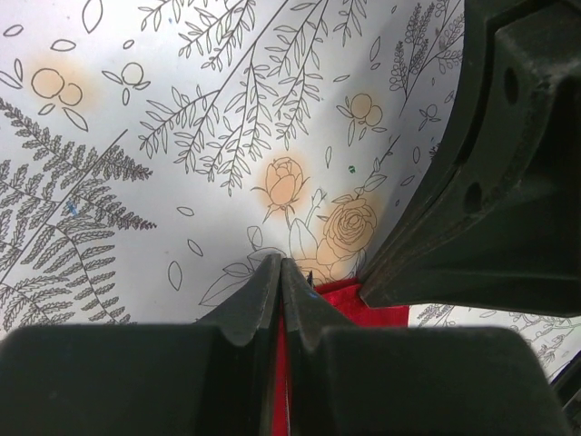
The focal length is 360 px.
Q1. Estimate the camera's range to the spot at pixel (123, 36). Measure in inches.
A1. 4.3

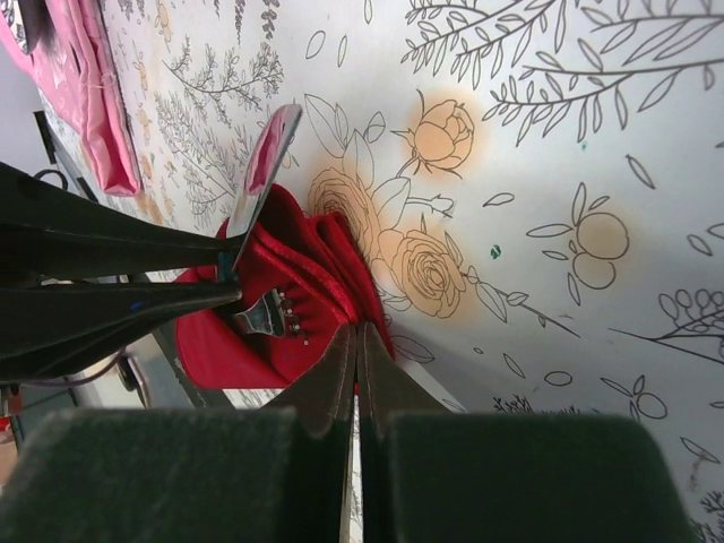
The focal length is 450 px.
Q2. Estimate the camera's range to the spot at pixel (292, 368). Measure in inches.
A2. 7.8

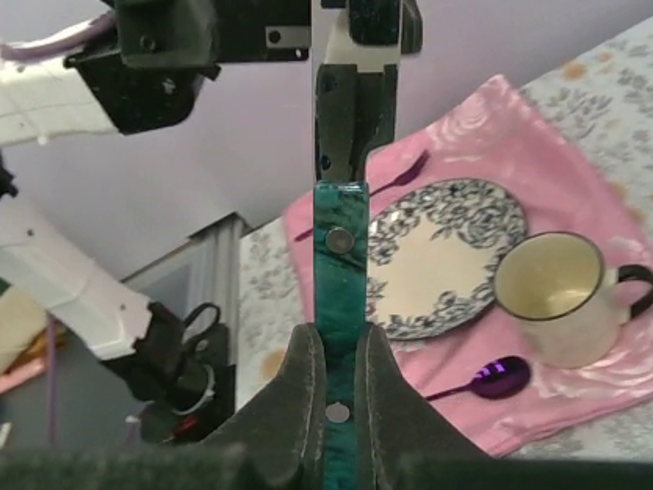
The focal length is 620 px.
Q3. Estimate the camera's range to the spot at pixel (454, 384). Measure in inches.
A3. 22.0

